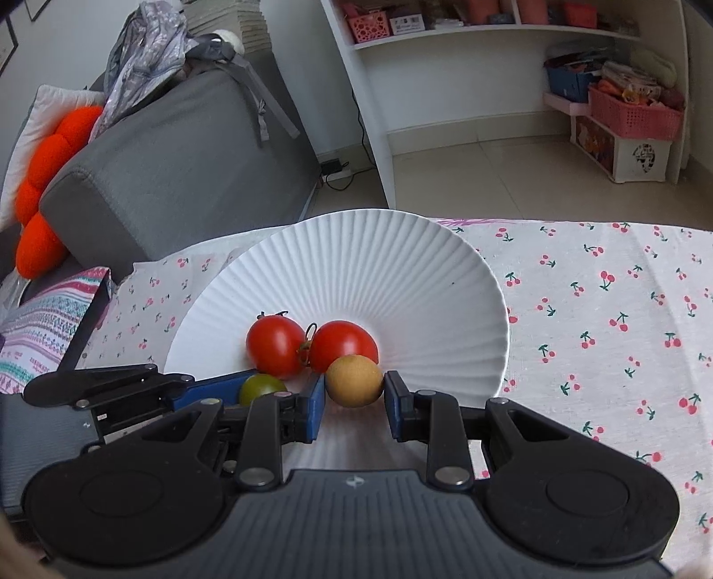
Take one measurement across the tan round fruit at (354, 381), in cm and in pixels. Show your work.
Actual size ≈ 2.4 cm
Opposite edges: (354, 354), (354, 408)
Size in the image = 408 - 354 = 54 px
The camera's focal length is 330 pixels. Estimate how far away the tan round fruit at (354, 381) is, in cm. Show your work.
Distance from the camera = focal length * actual size / size in the image = 330 * 2.4 / 54 = 14.7 cm
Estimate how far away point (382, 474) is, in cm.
5.5
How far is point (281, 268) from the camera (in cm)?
24.6
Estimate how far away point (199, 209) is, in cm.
49.5
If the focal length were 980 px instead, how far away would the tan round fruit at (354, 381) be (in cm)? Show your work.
Distance from the camera = focal length * actual size / size in the image = 980 * 2.4 / 54 = 43.6 cm
